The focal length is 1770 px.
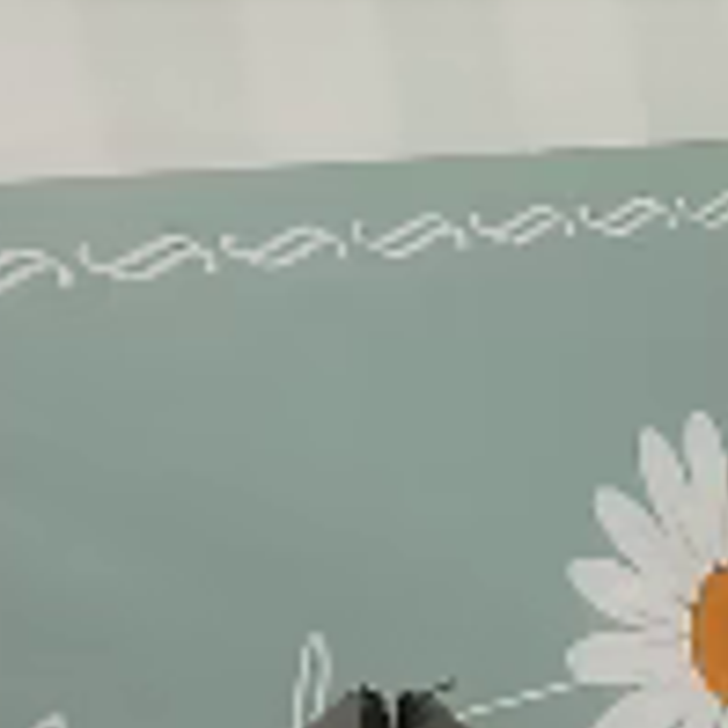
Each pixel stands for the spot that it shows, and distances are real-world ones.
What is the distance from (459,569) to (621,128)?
0.420 ft

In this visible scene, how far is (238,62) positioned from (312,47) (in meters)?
0.021

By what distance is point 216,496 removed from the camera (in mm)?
384

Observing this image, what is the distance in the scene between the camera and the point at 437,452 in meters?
0.418

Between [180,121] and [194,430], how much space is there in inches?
2.70

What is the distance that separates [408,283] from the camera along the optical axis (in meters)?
0.420

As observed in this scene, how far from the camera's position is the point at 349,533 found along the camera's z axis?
0.401 meters

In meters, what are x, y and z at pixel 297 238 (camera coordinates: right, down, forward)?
(-0.015, -0.028, 0.406)

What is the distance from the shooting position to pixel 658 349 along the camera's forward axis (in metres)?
0.460

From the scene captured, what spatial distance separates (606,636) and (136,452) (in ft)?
0.439

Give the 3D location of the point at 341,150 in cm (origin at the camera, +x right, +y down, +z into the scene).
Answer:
(-0.5, -4.9, 41.6)

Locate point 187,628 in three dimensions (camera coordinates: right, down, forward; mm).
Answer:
(-38, 56, 375)

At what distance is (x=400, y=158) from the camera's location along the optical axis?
0.425 metres

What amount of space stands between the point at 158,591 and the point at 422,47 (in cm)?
15.0

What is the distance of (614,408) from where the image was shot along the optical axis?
0.449 m

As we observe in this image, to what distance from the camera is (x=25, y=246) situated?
0.370m

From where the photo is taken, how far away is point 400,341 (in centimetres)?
41.7

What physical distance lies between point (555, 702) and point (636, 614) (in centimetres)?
3.5
